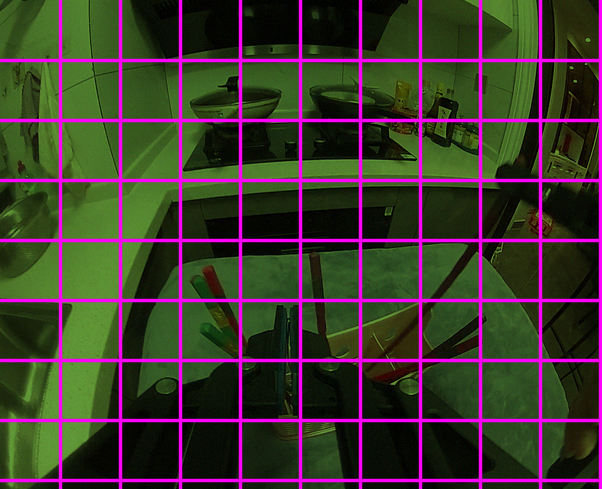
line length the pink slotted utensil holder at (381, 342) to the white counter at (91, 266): 0.532 m
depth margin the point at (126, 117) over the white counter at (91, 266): 0.182 m
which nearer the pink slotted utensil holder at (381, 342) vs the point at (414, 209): the pink slotted utensil holder at (381, 342)
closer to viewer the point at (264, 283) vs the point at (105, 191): the point at (264, 283)
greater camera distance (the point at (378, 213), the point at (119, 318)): the point at (378, 213)
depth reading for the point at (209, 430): 0.048 m
